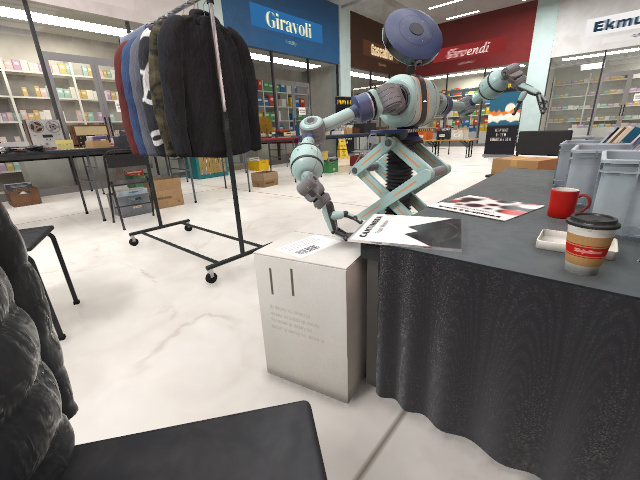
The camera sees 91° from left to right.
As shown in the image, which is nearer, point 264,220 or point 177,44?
point 177,44

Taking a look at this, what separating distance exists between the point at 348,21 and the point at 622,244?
12.19 m

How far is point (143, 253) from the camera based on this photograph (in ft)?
8.36

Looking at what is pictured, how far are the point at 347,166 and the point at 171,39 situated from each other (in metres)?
6.73

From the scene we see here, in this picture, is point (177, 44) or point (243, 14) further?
point (243, 14)

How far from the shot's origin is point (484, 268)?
744 millimetres

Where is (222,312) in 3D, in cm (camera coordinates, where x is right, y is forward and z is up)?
(-50.7, 164.5, -37.7)

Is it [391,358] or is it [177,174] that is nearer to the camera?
[391,358]

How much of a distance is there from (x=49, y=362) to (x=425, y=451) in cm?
91.8

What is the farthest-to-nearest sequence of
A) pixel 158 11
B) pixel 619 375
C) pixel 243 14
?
pixel 243 14
pixel 158 11
pixel 619 375

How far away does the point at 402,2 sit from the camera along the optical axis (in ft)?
35.23

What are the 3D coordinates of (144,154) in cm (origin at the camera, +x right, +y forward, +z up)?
(-113.5, 204.7, 55.3)

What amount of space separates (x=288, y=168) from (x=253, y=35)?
344.3 centimetres

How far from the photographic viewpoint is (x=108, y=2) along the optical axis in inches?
224.02

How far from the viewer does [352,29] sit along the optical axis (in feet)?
35.67

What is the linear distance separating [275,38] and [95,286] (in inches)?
342.51

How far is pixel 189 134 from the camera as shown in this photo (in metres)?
1.76

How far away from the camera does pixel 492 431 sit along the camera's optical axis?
32.78 inches

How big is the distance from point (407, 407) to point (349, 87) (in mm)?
11876

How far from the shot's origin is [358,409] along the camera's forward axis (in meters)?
1.04

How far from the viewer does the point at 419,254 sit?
2.762 feet

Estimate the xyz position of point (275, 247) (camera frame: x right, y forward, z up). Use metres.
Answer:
(-0.153, 1.091, -0.026)

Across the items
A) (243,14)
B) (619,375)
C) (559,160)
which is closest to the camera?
(619,375)
